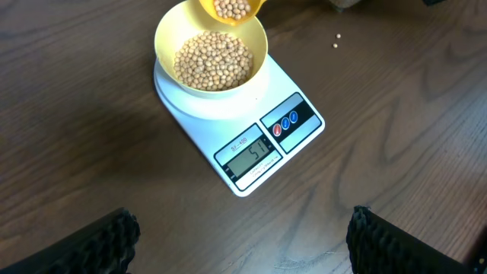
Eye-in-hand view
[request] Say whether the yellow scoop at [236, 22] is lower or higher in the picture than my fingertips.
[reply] Higher.
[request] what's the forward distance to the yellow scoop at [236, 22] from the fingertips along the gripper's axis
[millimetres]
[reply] Approx. 219 mm.
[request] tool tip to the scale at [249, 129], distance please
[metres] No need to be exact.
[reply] Approx. 0.21 m.
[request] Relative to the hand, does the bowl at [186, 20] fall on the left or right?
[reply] Left.
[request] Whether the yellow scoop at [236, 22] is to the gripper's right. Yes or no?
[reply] No.
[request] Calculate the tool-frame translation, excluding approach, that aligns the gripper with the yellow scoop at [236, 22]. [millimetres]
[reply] Left 10 mm, up 67 mm.
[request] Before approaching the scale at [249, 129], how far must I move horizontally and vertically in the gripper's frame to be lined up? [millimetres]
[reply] Right 4 mm, down 51 mm.
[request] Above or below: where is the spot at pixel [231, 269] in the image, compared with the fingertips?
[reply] Below.
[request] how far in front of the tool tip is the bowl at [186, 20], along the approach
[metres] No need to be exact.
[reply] Approx. 0.24 m.
